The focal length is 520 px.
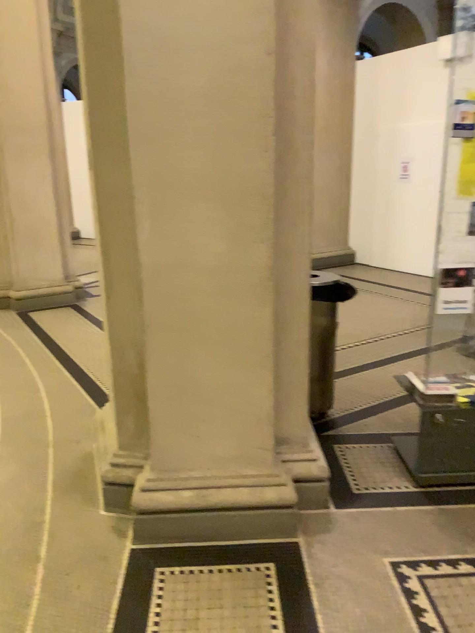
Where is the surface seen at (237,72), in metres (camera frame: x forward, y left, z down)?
(1.85, 0.00, -0.84)

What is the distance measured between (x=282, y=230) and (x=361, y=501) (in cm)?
133

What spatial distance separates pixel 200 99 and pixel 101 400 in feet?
7.86

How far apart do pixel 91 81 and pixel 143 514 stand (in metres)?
1.78

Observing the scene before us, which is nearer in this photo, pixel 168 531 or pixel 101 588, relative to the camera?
pixel 101 588

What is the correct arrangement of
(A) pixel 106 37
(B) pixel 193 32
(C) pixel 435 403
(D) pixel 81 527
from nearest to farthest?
(B) pixel 193 32 < (A) pixel 106 37 < (D) pixel 81 527 < (C) pixel 435 403

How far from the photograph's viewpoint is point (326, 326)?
3145 mm

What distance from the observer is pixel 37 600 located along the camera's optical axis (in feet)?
6.33

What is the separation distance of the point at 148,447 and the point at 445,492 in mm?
1426

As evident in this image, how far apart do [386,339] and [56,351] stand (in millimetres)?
2929

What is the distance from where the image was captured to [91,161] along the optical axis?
2184 mm

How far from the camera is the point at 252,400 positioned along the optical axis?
7.18 ft

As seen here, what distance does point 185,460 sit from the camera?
2248mm

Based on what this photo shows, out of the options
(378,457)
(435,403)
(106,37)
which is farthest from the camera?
(378,457)

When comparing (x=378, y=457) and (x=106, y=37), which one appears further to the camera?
(x=378, y=457)

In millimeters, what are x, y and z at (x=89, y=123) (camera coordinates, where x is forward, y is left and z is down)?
(2135, 600, -757)

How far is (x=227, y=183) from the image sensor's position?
6.40ft

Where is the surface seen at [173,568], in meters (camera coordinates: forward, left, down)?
(2.08, 0.25, 1.03)

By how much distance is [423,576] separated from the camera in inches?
79.7

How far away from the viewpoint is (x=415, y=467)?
2598 millimetres

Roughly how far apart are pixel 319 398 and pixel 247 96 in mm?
2141

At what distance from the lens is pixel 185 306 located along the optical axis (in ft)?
6.78

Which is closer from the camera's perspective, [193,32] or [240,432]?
[193,32]
